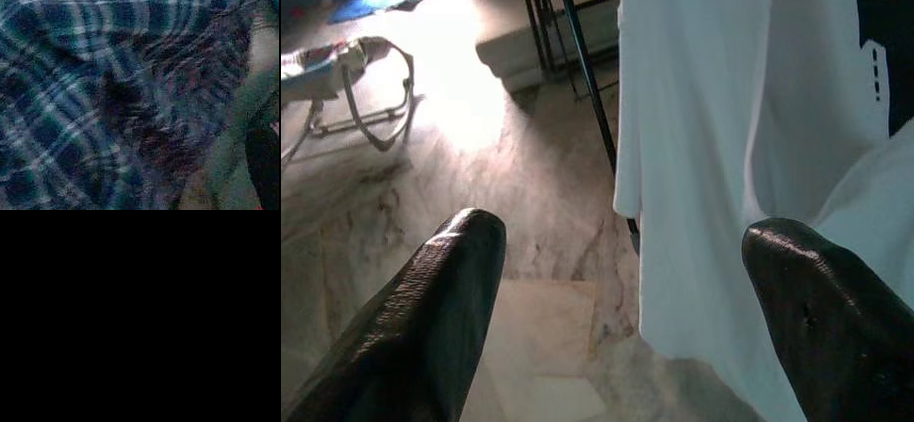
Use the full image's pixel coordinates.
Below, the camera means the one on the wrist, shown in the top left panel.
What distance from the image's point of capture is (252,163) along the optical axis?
10.5cm

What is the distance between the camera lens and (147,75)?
0.232 meters

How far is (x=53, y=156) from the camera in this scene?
8.54 inches

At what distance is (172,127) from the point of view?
26.2 cm

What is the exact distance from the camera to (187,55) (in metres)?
0.260

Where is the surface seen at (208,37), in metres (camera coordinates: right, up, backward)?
(0.039, 0.039, -0.261)

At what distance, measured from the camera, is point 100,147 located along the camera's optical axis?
22.2 cm

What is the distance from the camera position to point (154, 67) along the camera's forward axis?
0.806 ft

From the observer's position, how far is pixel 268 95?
83.6cm

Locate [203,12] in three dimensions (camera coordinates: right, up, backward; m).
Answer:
(0.034, 0.050, -0.242)
